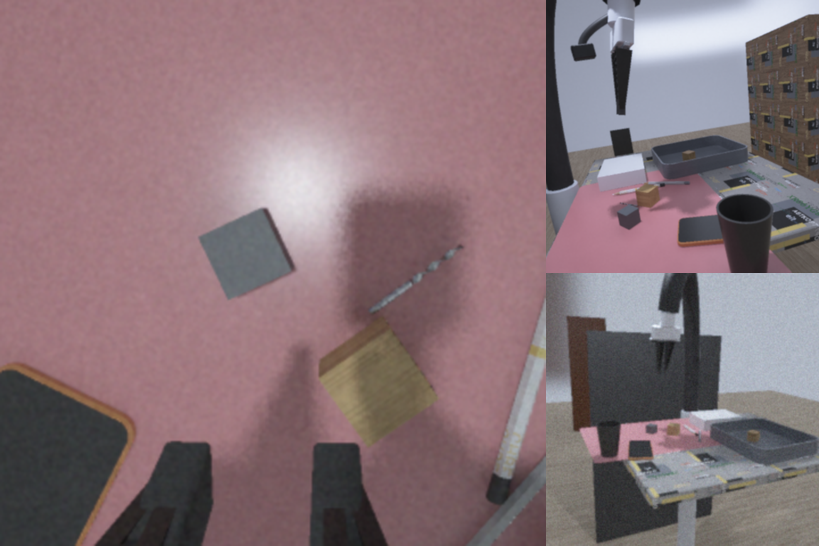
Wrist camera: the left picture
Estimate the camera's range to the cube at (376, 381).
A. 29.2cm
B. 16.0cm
A. 29.2cm
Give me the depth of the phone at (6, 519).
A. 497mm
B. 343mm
B. 343mm
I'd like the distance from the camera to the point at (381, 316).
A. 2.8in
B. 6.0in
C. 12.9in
C. 12.9in
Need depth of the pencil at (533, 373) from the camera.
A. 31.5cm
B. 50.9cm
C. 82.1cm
A. 31.5cm
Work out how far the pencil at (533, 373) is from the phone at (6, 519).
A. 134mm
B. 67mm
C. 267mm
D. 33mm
C. 267mm
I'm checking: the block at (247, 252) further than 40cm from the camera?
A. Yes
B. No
B. No
